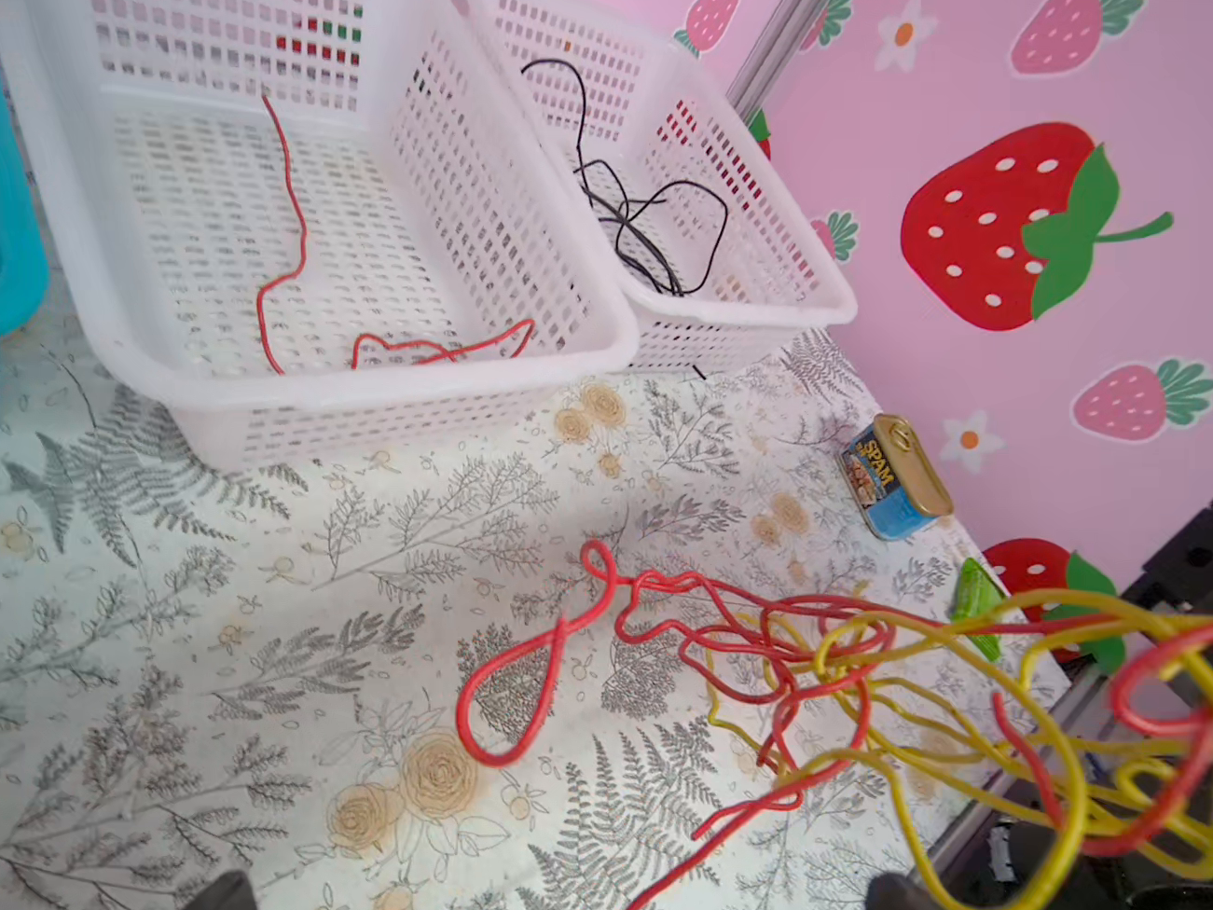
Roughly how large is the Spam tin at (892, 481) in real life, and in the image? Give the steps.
True span ≈ 9.6 cm
Opposite edges: (865, 430), (919, 530)
Span in pixels = sqrt((919 - 865)^2 + (530 - 430)^2) = 114 px
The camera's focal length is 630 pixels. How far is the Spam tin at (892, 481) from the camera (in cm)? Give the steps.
Distance = focal length * true span / span in pixels = 630 * 9.6 / 114 = 53.1 cm
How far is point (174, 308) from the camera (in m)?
0.35
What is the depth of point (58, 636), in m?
0.27
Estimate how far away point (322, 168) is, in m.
0.46
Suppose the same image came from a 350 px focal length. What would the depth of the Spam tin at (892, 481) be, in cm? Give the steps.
Distance = focal length * true span / span in pixels = 350 * 9.6 / 114 = 29.5 cm
